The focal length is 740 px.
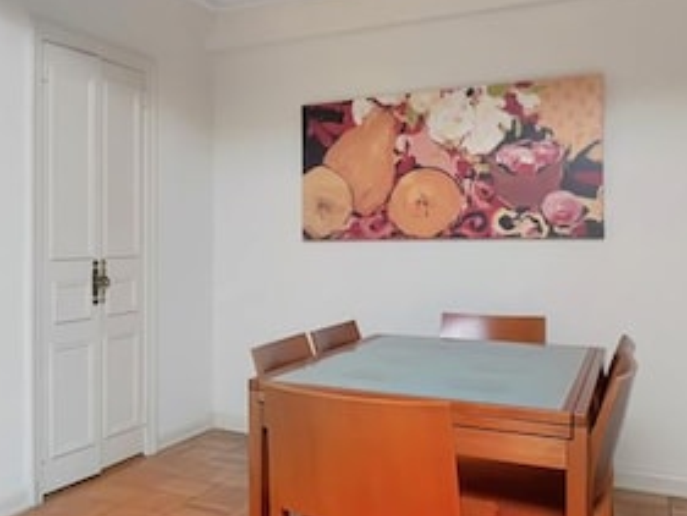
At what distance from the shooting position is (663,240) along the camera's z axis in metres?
3.75

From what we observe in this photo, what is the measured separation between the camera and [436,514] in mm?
1786

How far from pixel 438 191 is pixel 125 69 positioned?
181cm

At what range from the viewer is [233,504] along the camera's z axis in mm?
3363

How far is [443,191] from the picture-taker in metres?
4.05

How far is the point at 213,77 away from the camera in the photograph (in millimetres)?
4586

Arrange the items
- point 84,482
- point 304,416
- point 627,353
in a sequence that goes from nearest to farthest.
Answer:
point 304,416 → point 627,353 → point 84,482

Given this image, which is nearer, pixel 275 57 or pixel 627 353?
pixel 627 353

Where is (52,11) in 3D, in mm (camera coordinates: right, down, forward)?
(-1377, -1170, 3247)

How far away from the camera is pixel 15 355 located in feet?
10.3

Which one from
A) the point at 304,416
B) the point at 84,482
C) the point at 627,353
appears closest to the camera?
the point at 304,416

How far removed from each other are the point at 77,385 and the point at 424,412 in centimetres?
232

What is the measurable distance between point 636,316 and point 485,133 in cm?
114

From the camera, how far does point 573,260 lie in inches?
152

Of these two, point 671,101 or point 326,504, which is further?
point 671,101

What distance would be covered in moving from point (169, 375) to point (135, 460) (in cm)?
53

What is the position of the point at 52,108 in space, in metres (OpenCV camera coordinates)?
(-1.39, -0.71, 3.29)

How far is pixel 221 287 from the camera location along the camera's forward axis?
4623 mm

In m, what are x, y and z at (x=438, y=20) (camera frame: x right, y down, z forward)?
(0.49, -1.29, 4.05)

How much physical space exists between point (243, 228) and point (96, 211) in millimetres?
1131

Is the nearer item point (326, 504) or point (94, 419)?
point (326, 504)

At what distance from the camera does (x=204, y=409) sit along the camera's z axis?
4.57 metres

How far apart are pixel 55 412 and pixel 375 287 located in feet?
6.10
